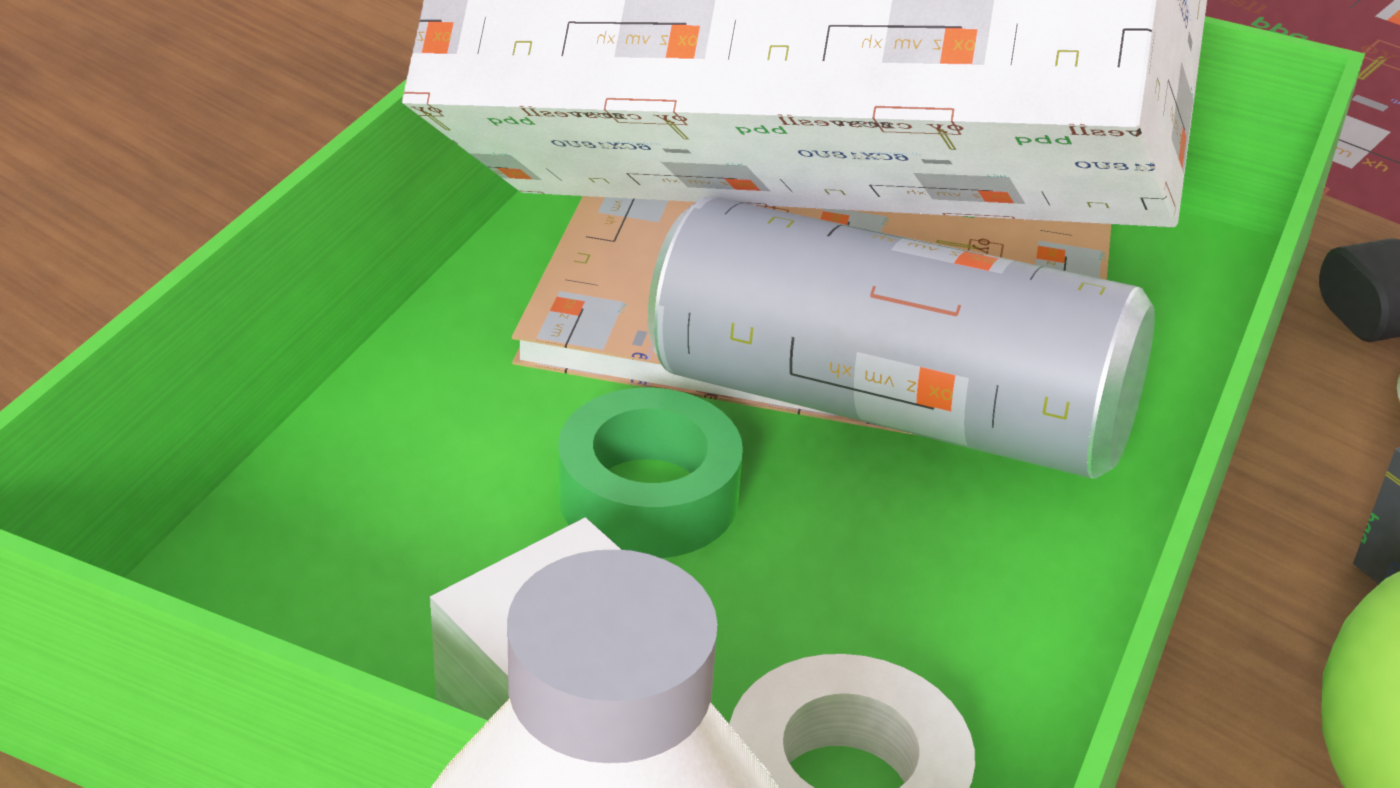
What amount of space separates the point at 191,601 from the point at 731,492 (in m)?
0.146

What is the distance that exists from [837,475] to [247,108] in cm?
28.7

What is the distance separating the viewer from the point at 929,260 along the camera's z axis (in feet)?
1.652

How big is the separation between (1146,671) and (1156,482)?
0.135 metres

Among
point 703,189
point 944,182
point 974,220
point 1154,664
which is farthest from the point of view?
point 974,220

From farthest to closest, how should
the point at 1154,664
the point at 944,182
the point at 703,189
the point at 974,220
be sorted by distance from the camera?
the point at 974,220
the point at 703,189
the point at 944,182
the point at 1154,664

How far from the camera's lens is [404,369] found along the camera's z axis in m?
0.566

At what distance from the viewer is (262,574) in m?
0.495

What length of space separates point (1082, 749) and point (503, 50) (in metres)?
0.237

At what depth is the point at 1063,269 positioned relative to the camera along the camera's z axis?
60.7cm

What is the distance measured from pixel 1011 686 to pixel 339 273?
22.9cm

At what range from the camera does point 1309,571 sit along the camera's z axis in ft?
1.707

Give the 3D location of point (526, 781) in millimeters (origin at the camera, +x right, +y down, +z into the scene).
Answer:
(-25, 56, 270)

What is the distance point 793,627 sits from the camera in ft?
1.605

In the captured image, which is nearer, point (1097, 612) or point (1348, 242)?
point (1097, 612)

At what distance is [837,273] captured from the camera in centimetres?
50.5

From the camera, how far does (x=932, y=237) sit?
618mm

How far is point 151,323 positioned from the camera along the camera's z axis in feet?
1.537

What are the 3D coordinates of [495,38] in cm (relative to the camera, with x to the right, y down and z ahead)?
(-5.5, -9.6, 50.2)

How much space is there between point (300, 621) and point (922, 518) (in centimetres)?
17.4

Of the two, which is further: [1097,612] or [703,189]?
[703,189]

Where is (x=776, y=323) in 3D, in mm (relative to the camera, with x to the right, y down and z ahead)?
(21, -19, 508)

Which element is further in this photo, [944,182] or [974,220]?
[974,220]
